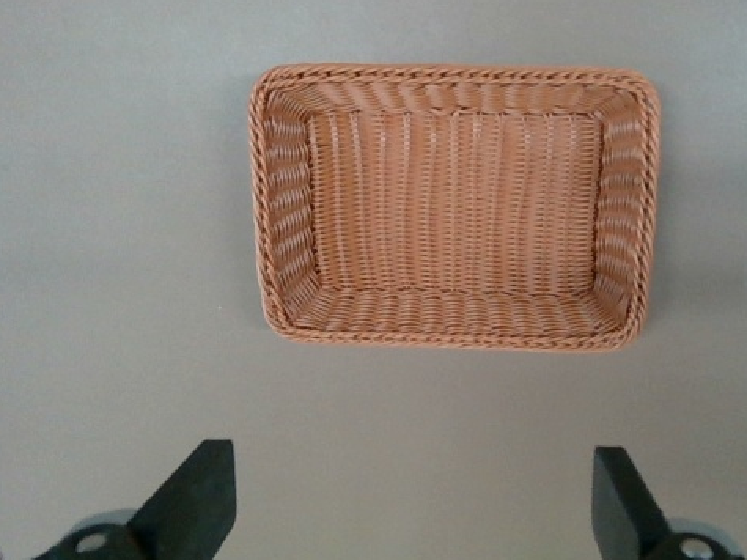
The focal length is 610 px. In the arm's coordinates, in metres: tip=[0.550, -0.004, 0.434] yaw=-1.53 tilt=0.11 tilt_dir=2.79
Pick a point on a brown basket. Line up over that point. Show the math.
Brown basket: at (464, 206)
Where the gripper would land: (460, 230)
Offset right in the picture: about 0.005 m
Offset up in the picture: about 0.024 m
Picture right, in the arm's axes = (cos(yaw), sin(yaw)) = (cos(-1.53), sin(-1.53)) = (0.041, -0.999)
Picture up, in the arm's axes = (-sin(yaw), cos(yaw)) = (0.999, 0.041)
Move = offset right * picture right + offset up * picture up = 0.005 * (0.041, -0.999) + 0.024 * (0.999, 0.041) = (0.024, -0.004) m
Target = tip + move = (0.550, -0.004) + (0.024, -0.004) = (0.574, -0.008) m
Distance to move = sqrt(0.024^2 + (-0.004)^2) = 0.024 m
Lined up already (within 0.02 m)? 0.024 >= 0.02, so no
